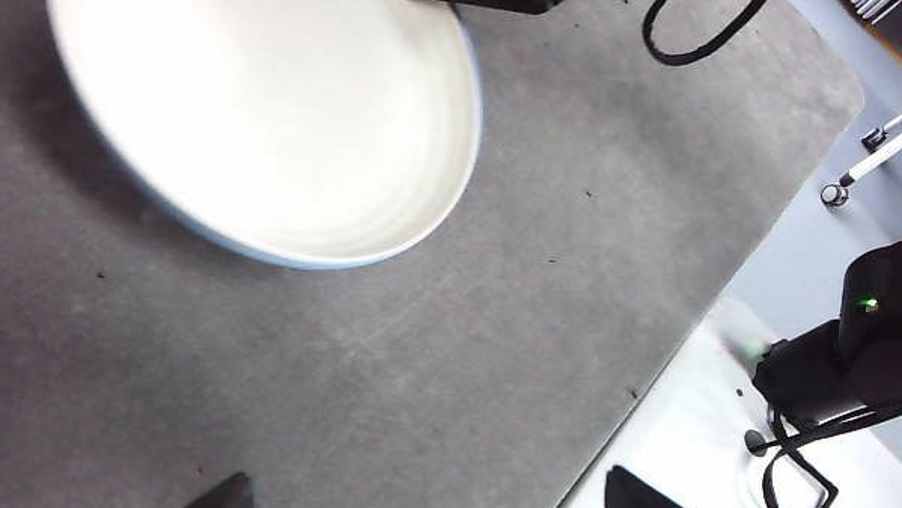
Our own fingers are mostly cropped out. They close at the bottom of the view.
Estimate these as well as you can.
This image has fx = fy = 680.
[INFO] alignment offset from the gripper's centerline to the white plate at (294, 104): left 8 cm; up 5 cm
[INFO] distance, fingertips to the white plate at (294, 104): 31 cm
